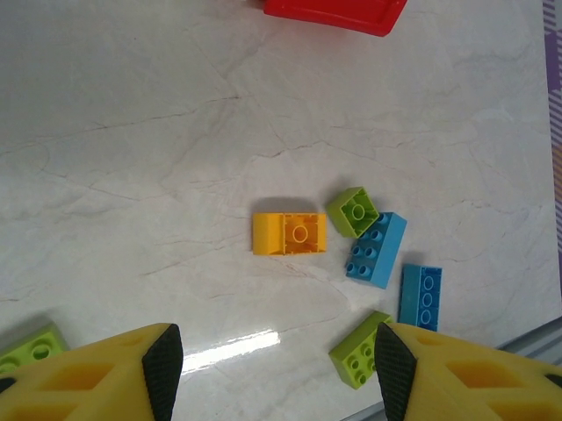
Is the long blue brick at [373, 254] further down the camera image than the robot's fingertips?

no

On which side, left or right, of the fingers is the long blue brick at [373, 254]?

right

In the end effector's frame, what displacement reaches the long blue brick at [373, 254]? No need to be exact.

right 81 mm, down 85 mm, forward 173 mm

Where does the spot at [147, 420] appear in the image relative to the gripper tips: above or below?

below

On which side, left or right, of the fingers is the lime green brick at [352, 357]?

right

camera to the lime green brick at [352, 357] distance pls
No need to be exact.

285 mm

